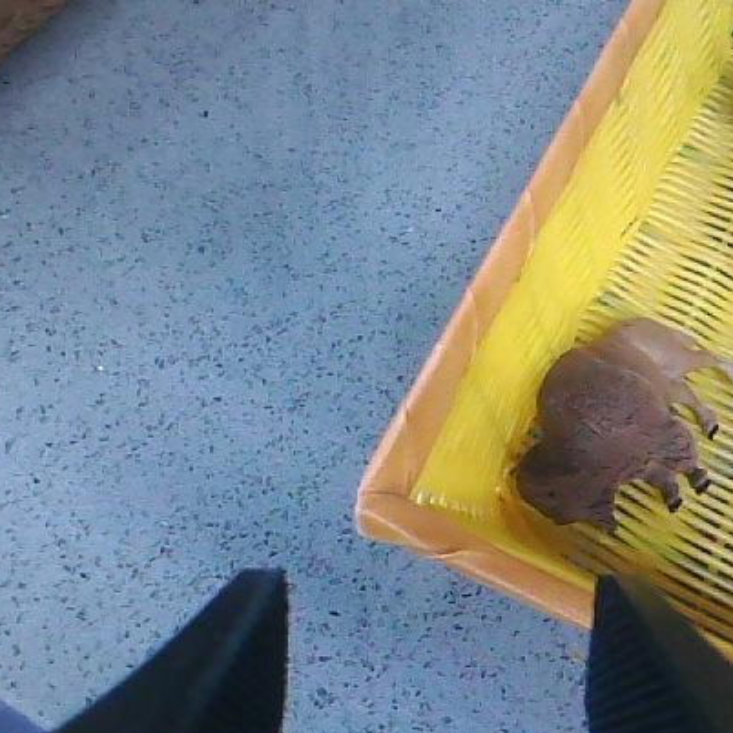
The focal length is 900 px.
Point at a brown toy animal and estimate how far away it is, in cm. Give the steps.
Pixel: (611, 427)
Edges: (540, 392), (697, 461)
Size in the image = √((697 - 540)² + (461 - 392)²) = 171 px
Physical size ≈ 5.6 cm
Depth = focal length × physical size / size in the image = 900 × 5.6 / 171 = 29.5 cm
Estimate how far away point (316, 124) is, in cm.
38.8
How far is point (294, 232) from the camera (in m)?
0.365
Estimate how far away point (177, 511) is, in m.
0.314
